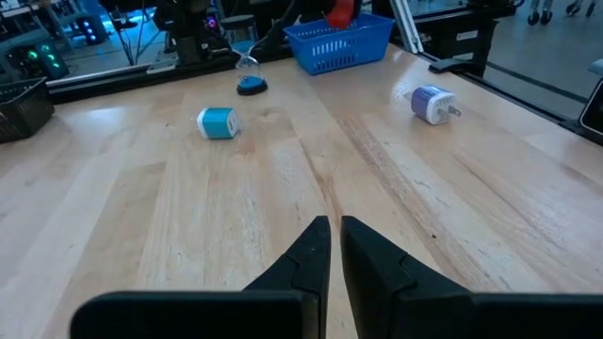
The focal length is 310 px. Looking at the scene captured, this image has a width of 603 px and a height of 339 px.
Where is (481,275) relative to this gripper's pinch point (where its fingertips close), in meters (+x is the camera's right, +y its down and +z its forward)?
(0.090, 0.039, 0.061)

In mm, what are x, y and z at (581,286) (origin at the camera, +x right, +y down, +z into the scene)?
(146, 60, 159)

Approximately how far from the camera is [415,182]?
0.794 feet

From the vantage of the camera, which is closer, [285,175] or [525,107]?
[285,175]

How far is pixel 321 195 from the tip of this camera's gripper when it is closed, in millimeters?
135

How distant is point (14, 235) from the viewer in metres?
0.252

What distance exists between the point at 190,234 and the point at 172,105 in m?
0.282

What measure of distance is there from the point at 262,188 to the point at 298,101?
17.8cm

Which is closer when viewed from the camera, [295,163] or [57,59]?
[295,163]

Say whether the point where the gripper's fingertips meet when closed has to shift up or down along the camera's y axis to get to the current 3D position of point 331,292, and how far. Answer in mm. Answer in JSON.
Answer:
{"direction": "down", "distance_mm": 50}

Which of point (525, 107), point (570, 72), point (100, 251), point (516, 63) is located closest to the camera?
point (100, 251)

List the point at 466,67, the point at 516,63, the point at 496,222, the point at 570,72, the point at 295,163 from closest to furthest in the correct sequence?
the point at 496,222 → the point at 295,163 → the point at 466,67 → the point at 570,72 → the point at 516,63

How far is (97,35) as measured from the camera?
449.6 centimetres

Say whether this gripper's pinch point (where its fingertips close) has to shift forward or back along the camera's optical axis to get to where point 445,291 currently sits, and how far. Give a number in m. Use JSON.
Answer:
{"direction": "back", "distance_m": 0.053}

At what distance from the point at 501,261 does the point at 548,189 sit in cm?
8.3

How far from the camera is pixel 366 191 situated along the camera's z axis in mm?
240

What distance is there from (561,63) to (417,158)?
2.782 metres

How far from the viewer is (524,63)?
2.320 meters

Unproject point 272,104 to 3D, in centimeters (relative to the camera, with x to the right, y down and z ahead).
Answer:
(-4.1, -9.1, 40.2)

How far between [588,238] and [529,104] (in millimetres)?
190

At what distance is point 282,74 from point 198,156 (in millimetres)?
236

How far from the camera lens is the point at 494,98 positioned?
33.7cm

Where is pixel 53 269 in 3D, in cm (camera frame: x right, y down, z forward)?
(-17.9, 6.9, 21.6)

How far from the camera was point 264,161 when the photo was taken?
0.295 m

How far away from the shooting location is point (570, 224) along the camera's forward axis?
0.190m

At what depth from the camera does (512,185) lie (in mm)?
224
